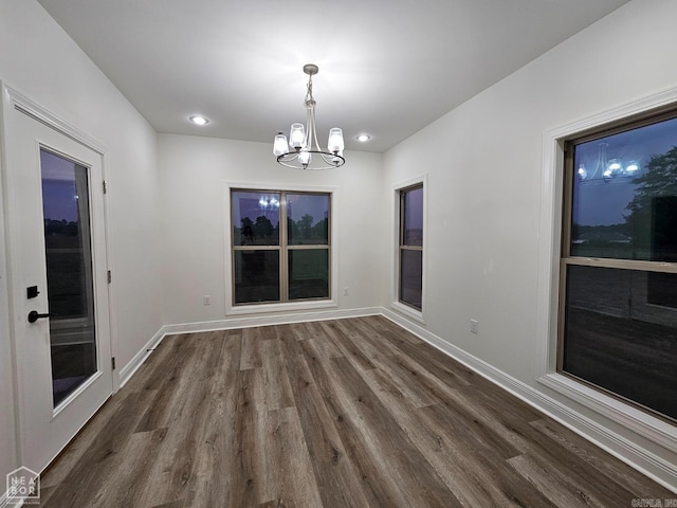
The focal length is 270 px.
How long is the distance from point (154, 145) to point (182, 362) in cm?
278

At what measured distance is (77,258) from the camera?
6.48 ft

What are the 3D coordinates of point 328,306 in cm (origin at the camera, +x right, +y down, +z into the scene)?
(-17, 86, 443)

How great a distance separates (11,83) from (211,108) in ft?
5.68

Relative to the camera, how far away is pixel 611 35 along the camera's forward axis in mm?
1688

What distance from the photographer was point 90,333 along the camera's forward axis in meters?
2.10

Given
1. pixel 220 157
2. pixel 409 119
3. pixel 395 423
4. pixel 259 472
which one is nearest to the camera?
pixel 259 472

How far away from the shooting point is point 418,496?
4.63 feet

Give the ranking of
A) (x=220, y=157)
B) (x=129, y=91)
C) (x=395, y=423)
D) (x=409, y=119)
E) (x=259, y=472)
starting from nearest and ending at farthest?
1. (x=259, y=472)
2. (x=395, y=423)
3. (x=129, y=91)
4. (x=409, y=119)
5. (x=220, y=157)

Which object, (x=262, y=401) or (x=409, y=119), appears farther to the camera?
(x=409, y=119)

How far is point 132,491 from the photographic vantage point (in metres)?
1.43

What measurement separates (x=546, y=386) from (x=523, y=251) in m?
1.07

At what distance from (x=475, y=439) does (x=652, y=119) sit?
228cm

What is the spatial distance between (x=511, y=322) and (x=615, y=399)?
0.76m

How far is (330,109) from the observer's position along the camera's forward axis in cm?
299

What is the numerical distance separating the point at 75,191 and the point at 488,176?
345 centimetres

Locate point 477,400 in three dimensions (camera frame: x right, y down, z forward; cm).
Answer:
(116, 122, 223)

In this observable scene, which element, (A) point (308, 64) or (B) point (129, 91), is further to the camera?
(B) point (129, 91)

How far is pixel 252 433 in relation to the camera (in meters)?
1.86

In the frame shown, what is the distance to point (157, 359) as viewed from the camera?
9.86ft

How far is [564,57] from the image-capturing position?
1936 millimetres

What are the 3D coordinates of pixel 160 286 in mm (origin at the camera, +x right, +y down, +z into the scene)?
(-2385, 432, 3594)

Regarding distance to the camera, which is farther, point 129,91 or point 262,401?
point 129,91
